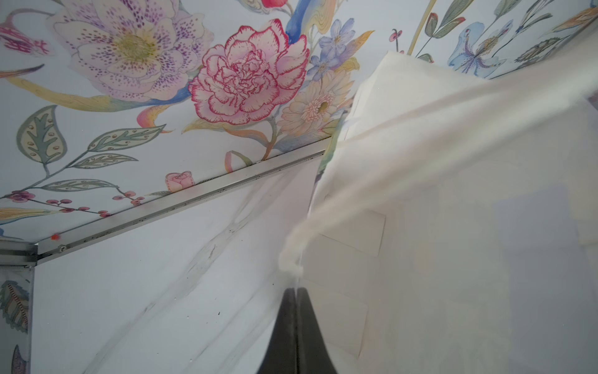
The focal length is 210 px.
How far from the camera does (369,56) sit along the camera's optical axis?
1.031ft

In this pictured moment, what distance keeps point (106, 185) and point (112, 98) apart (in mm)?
161

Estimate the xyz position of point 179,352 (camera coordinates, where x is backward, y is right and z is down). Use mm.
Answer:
(-297, -165, 228)

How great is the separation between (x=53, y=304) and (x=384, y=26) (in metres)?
0.607

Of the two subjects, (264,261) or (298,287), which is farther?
(264,261)

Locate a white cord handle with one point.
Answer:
(372,181)

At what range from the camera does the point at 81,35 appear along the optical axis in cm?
16.8

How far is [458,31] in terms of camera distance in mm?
345

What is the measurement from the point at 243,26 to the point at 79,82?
161 mm

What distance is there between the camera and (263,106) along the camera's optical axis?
311 mm

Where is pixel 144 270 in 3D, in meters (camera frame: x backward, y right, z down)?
(-0.333, -0.241, 0.132)

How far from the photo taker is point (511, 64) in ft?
1.660

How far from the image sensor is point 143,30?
0.597ft

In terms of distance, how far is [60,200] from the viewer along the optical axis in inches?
11.99

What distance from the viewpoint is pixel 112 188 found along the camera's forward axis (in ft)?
1.075

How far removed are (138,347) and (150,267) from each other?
0.100 metres

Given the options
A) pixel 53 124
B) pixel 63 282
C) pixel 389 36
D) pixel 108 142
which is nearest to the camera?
pixel 53 124

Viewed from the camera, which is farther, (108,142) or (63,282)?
(63,282)
